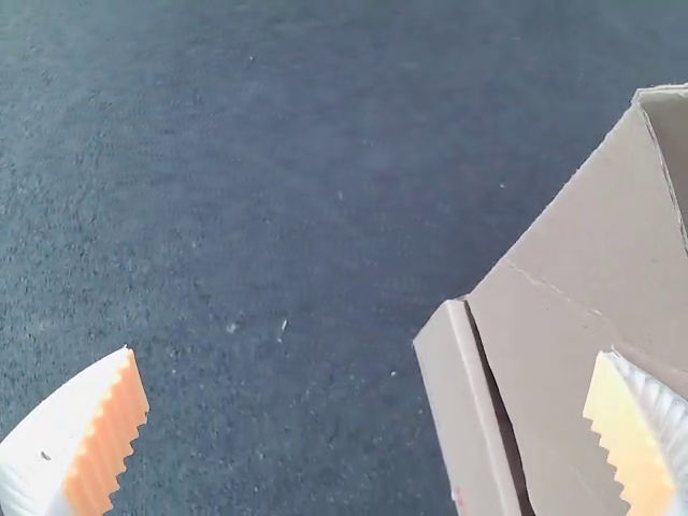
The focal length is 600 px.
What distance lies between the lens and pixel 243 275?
0.938 feet

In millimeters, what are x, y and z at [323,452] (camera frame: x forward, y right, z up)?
(263, -22, -85)

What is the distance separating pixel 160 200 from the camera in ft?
0.968

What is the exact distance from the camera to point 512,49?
343 millimetres

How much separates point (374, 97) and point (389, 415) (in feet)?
0.569

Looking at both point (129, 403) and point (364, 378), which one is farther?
point (364, 378)

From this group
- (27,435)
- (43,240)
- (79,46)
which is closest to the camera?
(27,435)

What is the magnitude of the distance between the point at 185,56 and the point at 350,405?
0.743 feet

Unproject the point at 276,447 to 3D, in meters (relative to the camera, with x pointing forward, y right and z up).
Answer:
(0.262, -0.044, -0.083)

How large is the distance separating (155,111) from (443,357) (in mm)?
212

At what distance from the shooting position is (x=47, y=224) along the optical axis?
0.937 feet

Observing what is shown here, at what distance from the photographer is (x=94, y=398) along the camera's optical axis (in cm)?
10.4

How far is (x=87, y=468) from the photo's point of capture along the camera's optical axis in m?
0.092

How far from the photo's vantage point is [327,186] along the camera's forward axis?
0.304m

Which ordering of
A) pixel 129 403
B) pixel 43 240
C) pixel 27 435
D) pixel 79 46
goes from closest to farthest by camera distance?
pixel 27 435 < pixel 129 403 < pixel 43 240 < pixel 79 46

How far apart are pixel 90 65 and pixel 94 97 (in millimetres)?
29

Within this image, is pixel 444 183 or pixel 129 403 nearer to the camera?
pixel 129 403

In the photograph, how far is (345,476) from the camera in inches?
10.24

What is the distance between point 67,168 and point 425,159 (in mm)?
206

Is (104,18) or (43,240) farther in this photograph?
(104,18)

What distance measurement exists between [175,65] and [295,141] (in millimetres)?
96

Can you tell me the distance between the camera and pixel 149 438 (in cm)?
25.7

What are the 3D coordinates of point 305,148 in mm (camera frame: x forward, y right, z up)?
(310, -35, 64)
